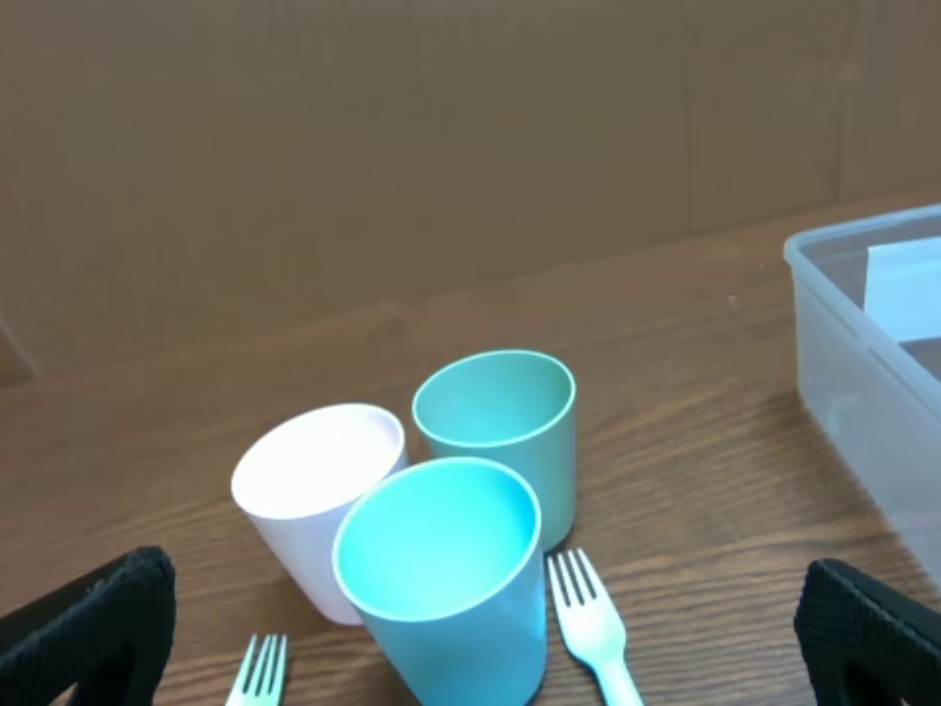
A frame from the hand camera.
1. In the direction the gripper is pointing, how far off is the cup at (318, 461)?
17.9 cm
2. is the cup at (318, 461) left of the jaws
yes
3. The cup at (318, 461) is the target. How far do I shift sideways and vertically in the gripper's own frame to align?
left 8.2 cm / down 10.7 cm
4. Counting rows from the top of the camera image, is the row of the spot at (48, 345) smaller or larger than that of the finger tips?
smaller
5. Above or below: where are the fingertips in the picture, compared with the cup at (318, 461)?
below
